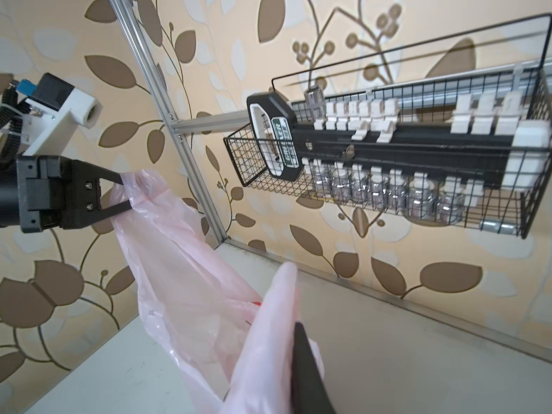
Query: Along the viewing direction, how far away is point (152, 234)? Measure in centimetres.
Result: ~27.3 centimetres
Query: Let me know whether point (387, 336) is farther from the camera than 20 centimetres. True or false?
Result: True
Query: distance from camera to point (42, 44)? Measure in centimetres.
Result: ~56.6 centimetres
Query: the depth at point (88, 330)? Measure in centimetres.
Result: ~70.5 centimetres
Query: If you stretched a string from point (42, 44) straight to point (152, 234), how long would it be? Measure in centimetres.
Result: ~62.1 centimetres
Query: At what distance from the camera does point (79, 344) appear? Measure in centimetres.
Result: ~69.4 centimetres
